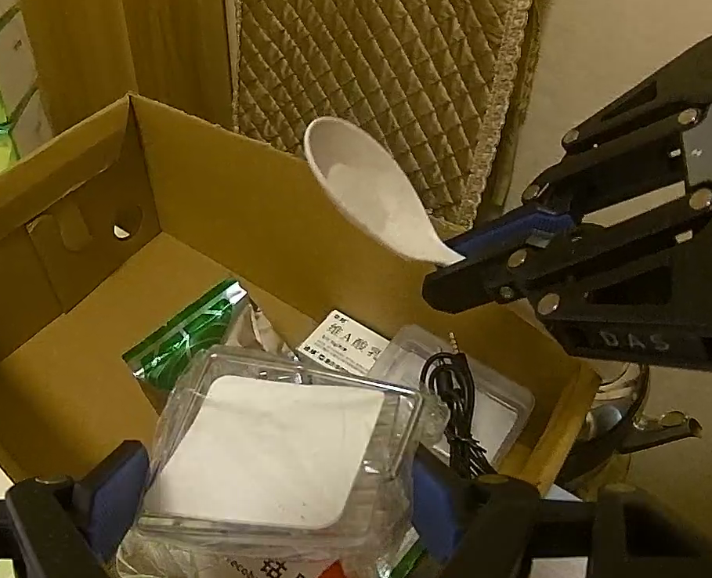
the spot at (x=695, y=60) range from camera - 16.6 centimetres
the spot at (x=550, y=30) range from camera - 62.0 centimetres
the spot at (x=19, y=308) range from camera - 35.2 centimetres
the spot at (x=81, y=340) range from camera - 37.4 centimetres
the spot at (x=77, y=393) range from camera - 34.6 centimetres
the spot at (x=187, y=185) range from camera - 38.7 centimetres
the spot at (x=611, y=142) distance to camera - 18.5 centimetres
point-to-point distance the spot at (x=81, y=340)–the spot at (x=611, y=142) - 34.6 centimetres
